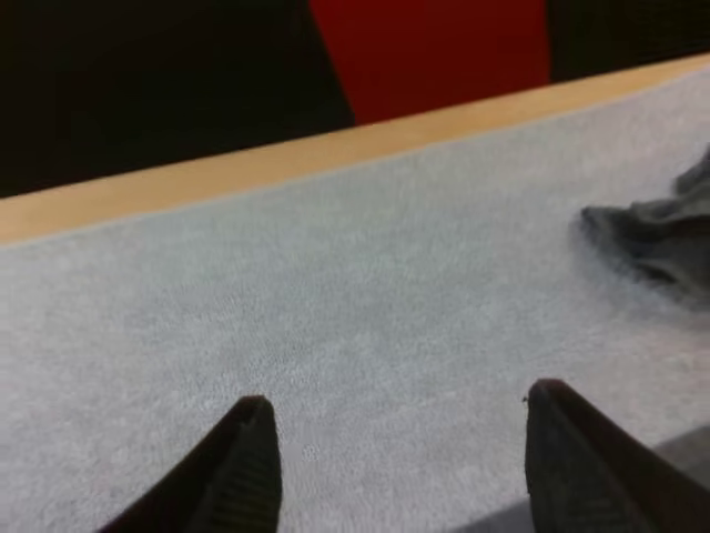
> Please determine how far apart the surface at (x=293, y=179) and the surface at (x=501, y=396) are. Use a full sentence.
distance from the surface at (x=293, y=179) to the surface at (x=501, y=396) is roughly 0.207 meters
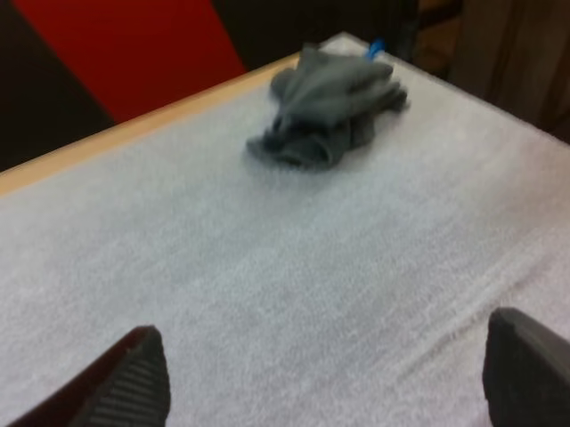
> Please determine how far apart the surface at (x=109, y=185) and the surface at (x=61, y=15) are. Use a full sentence.
distance from the surface at (x=109, y=185) to the surface at (x=61, y=15) is roughly 0.310 meters
